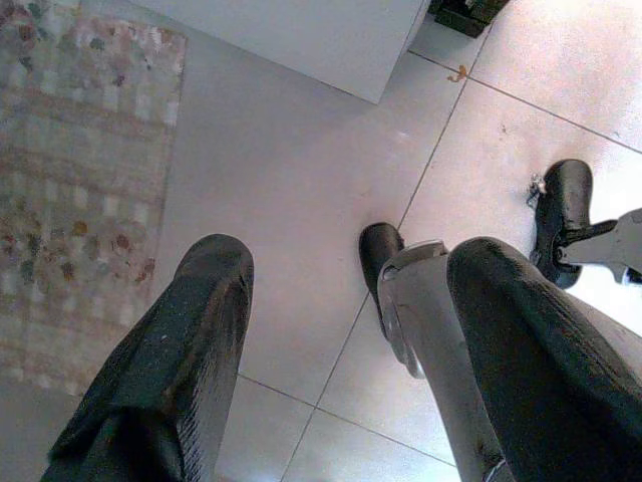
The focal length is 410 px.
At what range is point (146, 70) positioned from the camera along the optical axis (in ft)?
1.993

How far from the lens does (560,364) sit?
6.1 cm

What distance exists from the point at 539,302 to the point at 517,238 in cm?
60.3

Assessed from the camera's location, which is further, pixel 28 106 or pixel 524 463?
pixel 28 106

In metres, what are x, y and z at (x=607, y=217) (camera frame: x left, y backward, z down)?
(-0.418, -0.609, -0.040)

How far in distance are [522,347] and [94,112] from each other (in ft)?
2.345

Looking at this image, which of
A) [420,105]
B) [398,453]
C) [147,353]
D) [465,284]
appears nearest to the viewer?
[147,353]

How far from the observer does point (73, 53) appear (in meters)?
0.610

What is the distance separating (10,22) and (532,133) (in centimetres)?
79.6

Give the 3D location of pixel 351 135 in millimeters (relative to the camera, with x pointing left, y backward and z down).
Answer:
(-35, -603, -161)

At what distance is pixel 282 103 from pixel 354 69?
0.165 meters

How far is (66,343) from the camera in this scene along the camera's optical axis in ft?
2.269

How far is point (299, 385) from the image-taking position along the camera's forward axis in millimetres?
678

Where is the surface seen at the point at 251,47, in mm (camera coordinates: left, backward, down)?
(107, -560, -271)

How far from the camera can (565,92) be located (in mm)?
583

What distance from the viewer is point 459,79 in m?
0.585

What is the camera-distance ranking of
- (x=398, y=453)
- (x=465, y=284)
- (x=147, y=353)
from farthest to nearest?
(x=398, y=453) > (x=465, y=284) > (x=147, y=353)

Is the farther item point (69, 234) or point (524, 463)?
point (69, 234)

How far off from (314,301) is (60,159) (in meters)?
0.464

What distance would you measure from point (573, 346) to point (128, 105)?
69.2cm

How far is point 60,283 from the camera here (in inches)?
26.54

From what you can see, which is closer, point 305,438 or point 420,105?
point 420,105

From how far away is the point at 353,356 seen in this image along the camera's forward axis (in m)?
0.665
